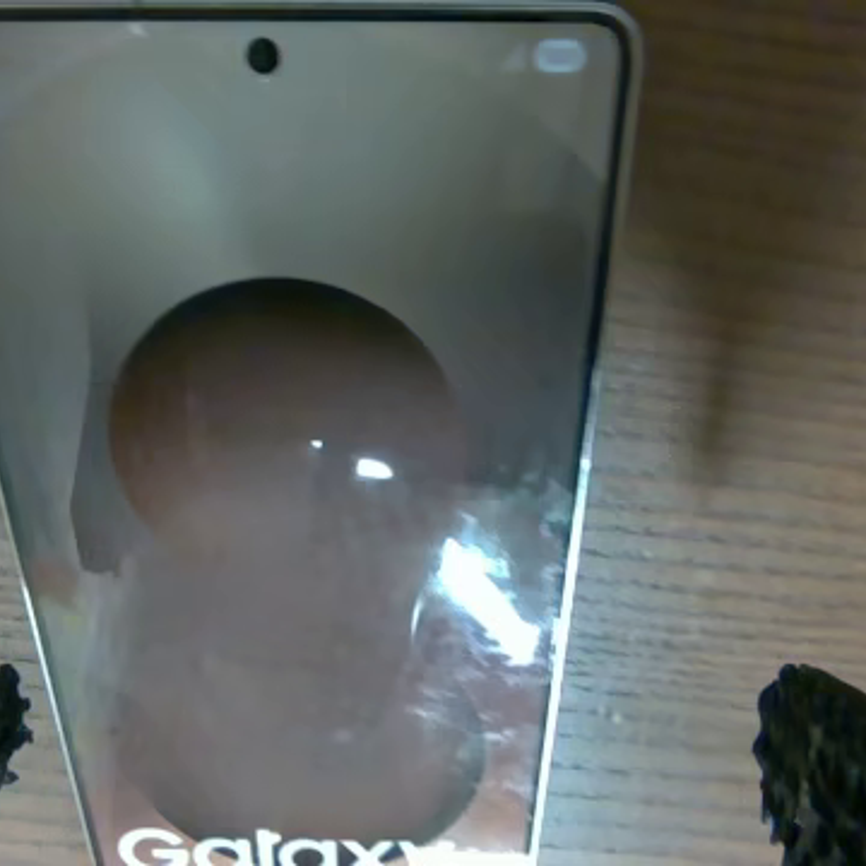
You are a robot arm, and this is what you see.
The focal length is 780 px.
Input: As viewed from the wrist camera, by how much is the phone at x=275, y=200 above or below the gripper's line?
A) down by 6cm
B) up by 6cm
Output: B
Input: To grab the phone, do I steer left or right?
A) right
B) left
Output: B
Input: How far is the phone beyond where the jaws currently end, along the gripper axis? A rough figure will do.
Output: 2cm
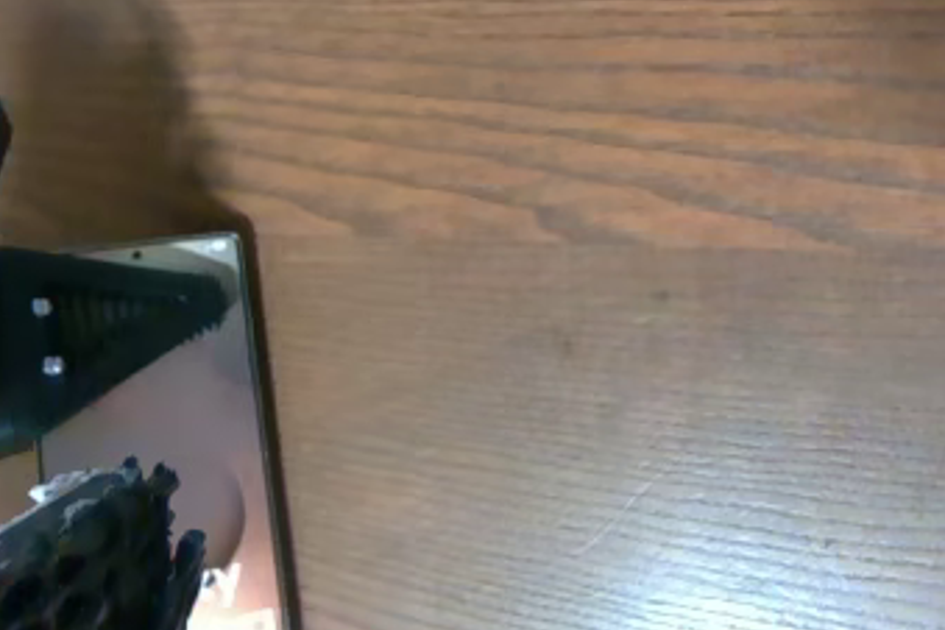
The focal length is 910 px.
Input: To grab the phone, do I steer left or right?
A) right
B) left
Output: B
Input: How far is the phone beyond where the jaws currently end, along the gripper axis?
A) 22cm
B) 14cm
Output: A
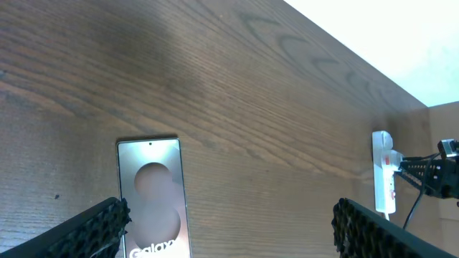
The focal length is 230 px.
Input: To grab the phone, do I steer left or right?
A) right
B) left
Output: B
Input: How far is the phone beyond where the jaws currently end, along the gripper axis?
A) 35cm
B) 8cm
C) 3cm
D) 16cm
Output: D
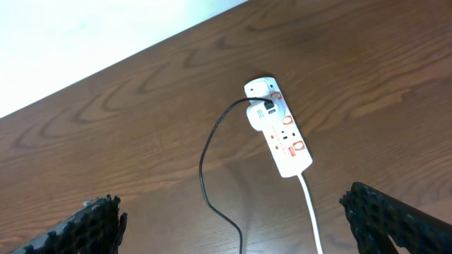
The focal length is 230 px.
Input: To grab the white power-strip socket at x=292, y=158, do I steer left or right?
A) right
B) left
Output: A
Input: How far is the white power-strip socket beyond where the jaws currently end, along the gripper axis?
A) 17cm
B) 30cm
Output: B
